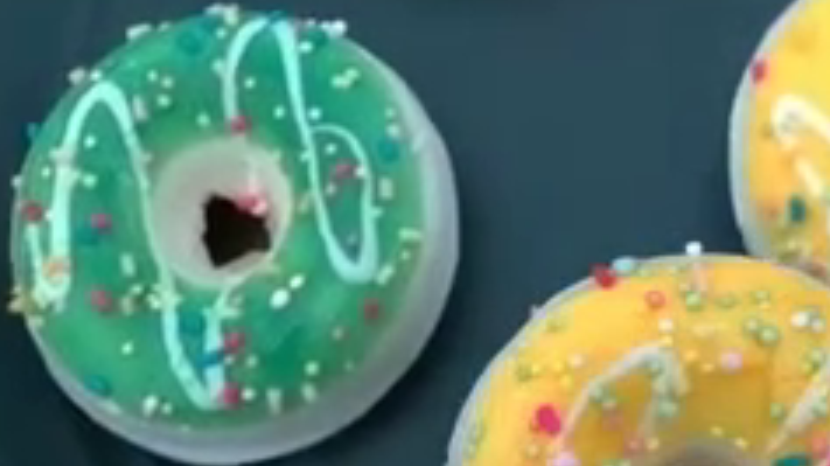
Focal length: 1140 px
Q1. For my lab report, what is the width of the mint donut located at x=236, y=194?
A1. 1.9 in

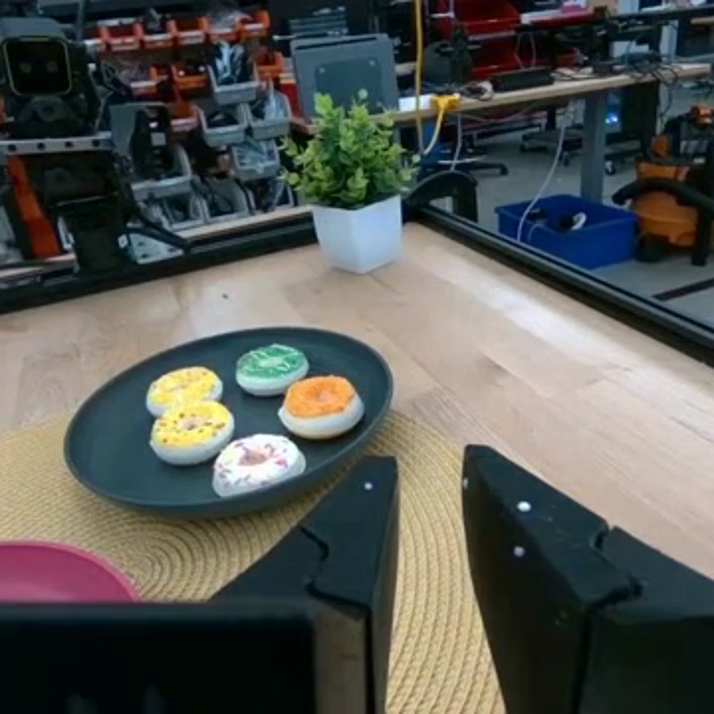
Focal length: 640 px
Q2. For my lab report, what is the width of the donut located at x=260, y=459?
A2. 1.8 in

